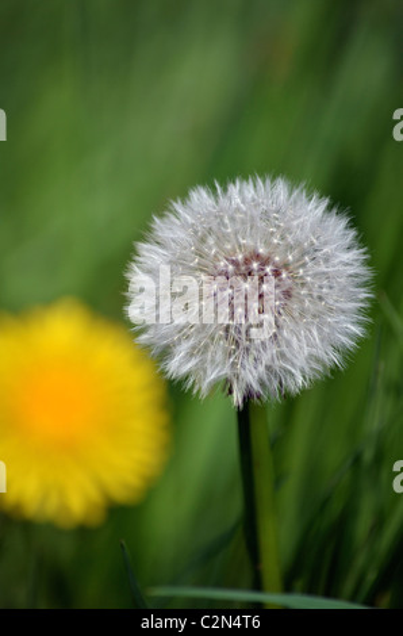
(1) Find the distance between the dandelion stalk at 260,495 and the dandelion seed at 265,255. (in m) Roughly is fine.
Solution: Best guess: 0.05 m.
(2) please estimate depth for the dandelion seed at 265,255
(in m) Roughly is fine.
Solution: Close to 0.25 m.
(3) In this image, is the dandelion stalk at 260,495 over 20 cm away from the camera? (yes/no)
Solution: Yes
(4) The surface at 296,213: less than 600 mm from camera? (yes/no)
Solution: Yes
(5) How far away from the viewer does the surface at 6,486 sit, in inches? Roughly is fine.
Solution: Estimated at 13 in.
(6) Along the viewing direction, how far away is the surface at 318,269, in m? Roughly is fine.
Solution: Approximately 0.25 m.
